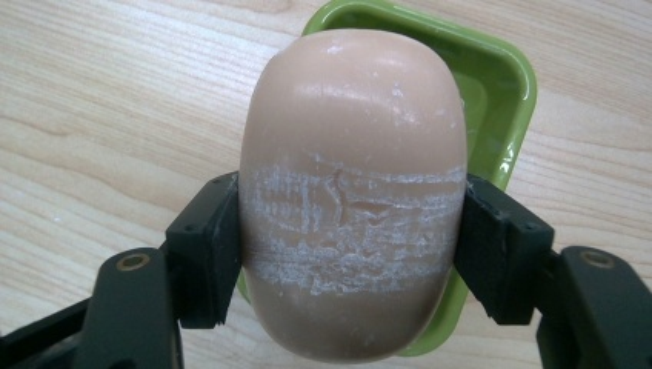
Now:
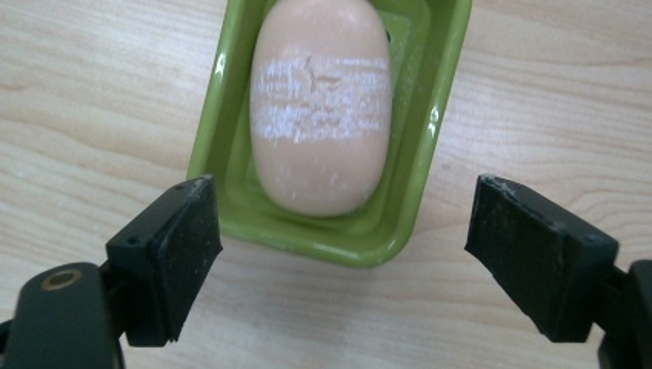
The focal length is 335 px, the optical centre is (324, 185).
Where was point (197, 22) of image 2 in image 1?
[246, 81]
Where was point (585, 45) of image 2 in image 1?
[635, 130]
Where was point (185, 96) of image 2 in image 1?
[228, 152]
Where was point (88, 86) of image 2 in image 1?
[131, 137]
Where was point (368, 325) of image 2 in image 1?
out of view
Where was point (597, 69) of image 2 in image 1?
[646, 155]
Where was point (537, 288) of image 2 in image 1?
on the gripper
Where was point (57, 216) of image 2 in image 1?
[90, 263]
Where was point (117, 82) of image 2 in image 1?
[161, 135]
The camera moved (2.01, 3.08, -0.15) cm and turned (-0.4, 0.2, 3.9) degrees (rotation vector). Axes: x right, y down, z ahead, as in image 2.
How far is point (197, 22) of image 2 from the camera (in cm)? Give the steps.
Same point in image 1: (246, 81)
Lens distortion: small
Corrected for the turn = (246, 81) rotated by (0.4, -0.2, -3.9) degrees = (238, 84)
Parallax in y = 84 − 22 = 62 px
Pixels from centre = 84 − 185 = -101 px
Depth = (focal length × move down − pixels from centre × move ahead) / parallax = (335 × 3.08 − (-101) × (-0.15)) / 62 = (1031.8 − 15.15) / 62 = 1016.65 / 62 = 16.4 cm
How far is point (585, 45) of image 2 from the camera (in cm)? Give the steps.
Same point in image 1: (635, 130)
Lens distortion: small
Corrected for the turn = (635, 130) rotated by (0.4, -0.2, -3.9) degrees = (629, 107)
Parallax in y = 107 − 45 = 62 px
Pixels from centre = 107 − 185 = -78 px
Depth = (focal length × move down − pixels from centre × move ahead) / parallax = (335 × 3.08 − (-78) × (-0.15)) / 62 = (1031.8 − 11.7) / 62 = 1020.1 / 62 = 16.5 cm
